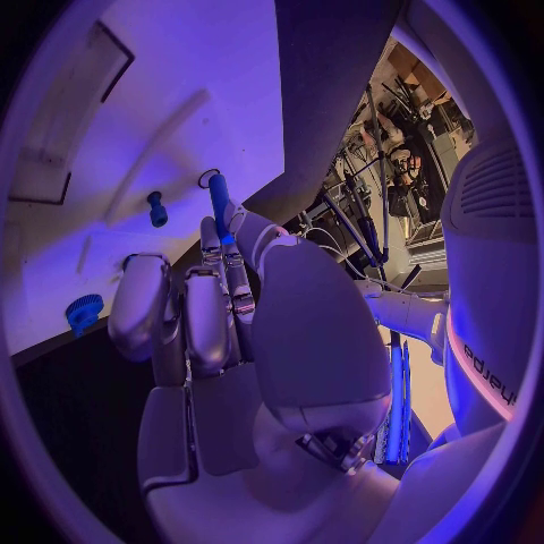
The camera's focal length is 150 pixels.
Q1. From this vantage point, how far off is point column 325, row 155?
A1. Close to 24.9cm.

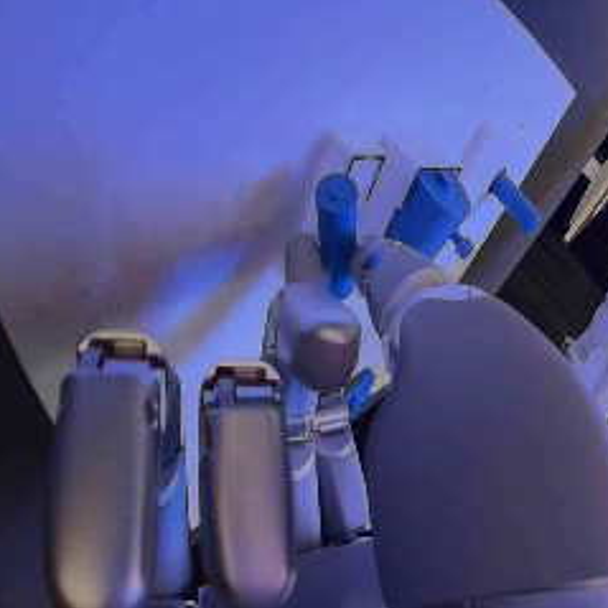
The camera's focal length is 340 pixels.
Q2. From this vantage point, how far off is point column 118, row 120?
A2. Close to 7.6cm.

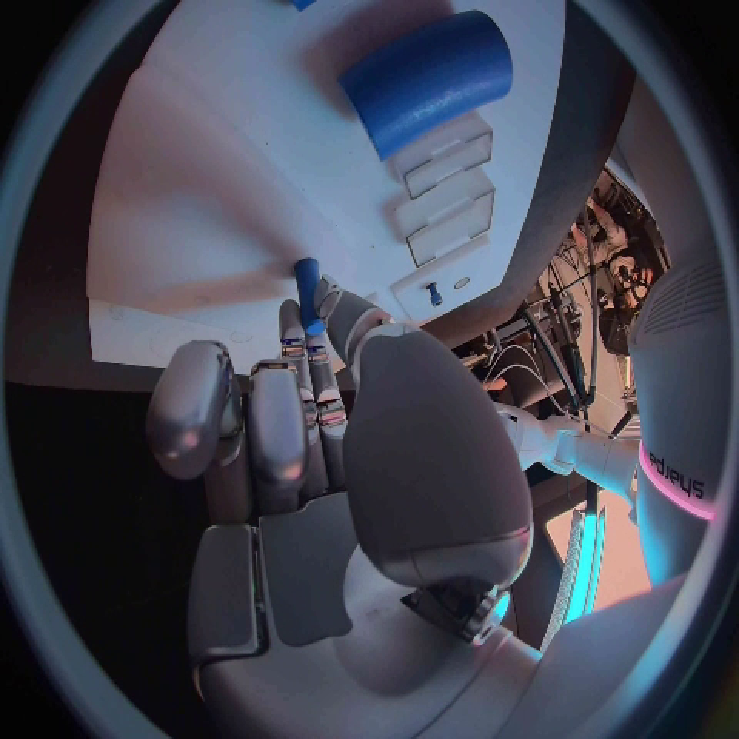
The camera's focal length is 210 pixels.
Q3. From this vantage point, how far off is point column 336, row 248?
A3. Close to 14.0cm.

